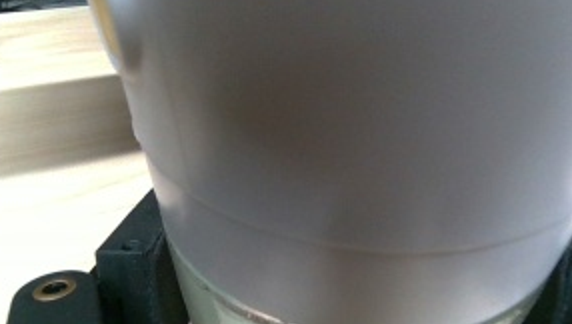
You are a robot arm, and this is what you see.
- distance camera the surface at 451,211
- 4.8 cm
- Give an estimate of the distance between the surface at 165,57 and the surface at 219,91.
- 0.7 cm
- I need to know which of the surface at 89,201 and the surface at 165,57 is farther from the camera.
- The surface at 89,201
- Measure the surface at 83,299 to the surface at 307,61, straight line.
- 5.2 cm
